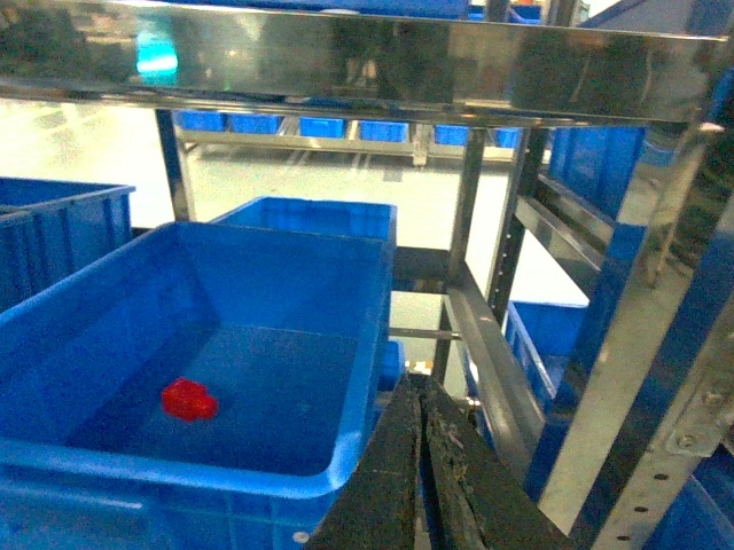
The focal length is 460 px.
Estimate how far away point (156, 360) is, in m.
0.63
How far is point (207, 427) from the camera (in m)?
0.52
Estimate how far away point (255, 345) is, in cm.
67.8
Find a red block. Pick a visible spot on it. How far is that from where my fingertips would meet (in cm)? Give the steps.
Where the fingertips would meet: pixel (414, 390), depth ≈ 10.1 cm
Red block: pixel (189, 399), depth ≈ 52.0 cm
Ahead = object depth - fingertip depth = 52.0 - 10.1 = 41.9 cm
Right of the fingertips ≈ -21.7 cm
Down from the fingertips ≈ 10.5 cm
Distance = √(ahead² + right² + down²) = √(41.9² + (-21.7)² + 10.5²) = 48.3 cm
